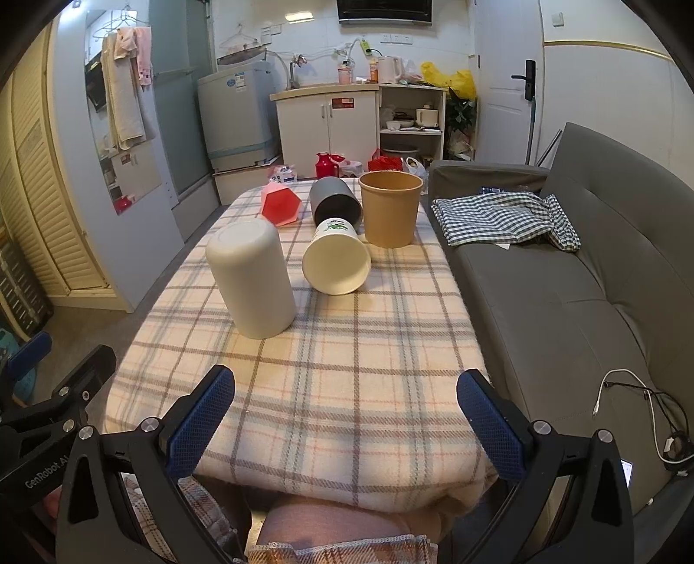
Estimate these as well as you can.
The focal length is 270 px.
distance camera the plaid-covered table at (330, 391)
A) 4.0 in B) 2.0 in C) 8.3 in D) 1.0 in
C) 8.3 in
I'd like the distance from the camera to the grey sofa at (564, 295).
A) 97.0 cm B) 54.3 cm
B) 54.3 cm
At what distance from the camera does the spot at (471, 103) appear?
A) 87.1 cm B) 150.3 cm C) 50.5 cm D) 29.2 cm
B) 150.3 cm
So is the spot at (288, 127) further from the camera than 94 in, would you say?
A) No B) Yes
A) No
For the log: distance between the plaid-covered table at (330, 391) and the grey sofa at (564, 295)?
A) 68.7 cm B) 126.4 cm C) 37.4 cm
A) 68.7 cm
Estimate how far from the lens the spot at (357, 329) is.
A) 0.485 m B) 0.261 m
B) 0.261 m
